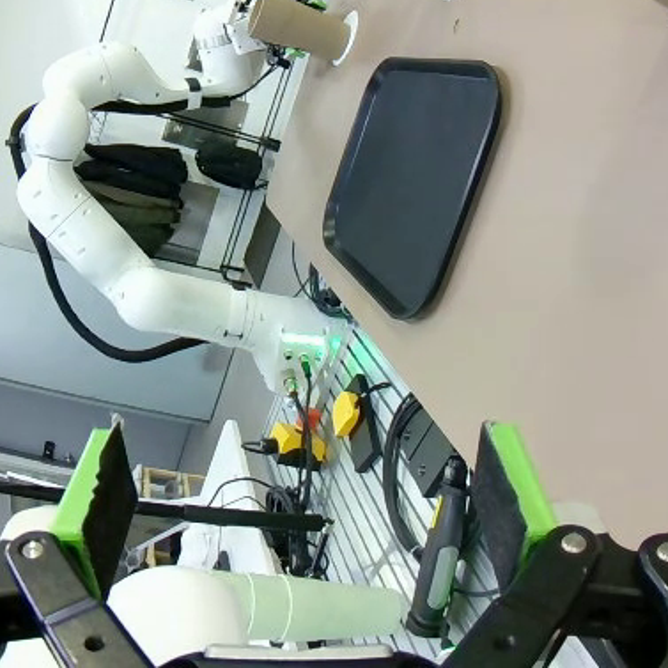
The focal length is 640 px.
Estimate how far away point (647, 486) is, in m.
0.310
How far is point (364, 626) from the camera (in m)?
0.713
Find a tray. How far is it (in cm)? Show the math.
Location: (413, 183)
Endpoints: (371, 295), (449, 60)
Span in the image = √((449 − 371)² + (295 − 60)²) = 248 px
Physical span ≈ 26.5 cm
Depth = focal length × physical span / span in the image = 640 × 26.5 / 248 = 68.4 cm
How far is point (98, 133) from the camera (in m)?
4.101
